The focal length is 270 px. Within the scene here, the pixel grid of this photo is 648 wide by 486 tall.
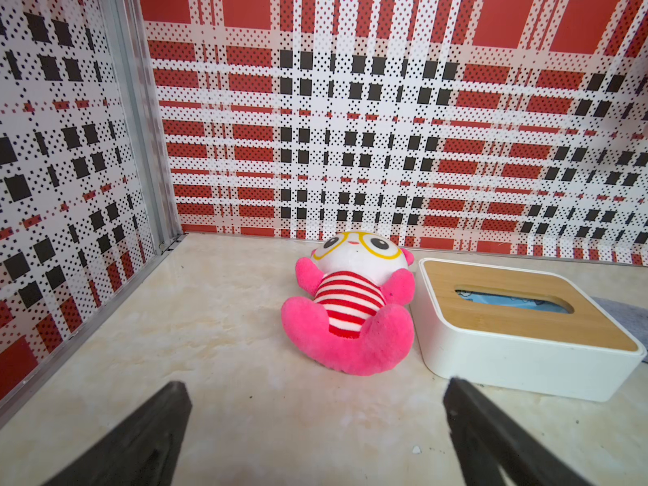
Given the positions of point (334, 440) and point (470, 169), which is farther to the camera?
point (470, 169)

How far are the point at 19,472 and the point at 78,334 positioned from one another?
195 mm

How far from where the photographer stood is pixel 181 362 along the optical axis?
0.271m

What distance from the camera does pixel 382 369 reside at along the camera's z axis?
0.823 feet

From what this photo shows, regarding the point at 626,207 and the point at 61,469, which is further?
the point at 626,207

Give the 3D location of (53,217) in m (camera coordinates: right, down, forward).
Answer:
(-0.322, -0.028, 0.313)

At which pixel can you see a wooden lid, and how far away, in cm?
(520, 332), 25.5 cm

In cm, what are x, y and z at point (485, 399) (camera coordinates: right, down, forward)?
(4.9, 4.5, 8.5)

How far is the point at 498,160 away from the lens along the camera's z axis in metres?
0.492

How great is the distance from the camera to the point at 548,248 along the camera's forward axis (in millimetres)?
576

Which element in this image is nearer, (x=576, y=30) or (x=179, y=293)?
(x=179, y=293)

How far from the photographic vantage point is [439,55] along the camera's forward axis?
1.357 ft

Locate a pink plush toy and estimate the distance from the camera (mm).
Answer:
(347,311), 253 mm

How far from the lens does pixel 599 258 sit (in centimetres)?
57.4

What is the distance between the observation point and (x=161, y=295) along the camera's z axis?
0.354m

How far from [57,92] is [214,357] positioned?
13.32 inches

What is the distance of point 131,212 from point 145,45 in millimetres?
241

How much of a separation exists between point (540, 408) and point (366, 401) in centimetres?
16.3

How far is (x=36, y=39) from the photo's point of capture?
0.278 m
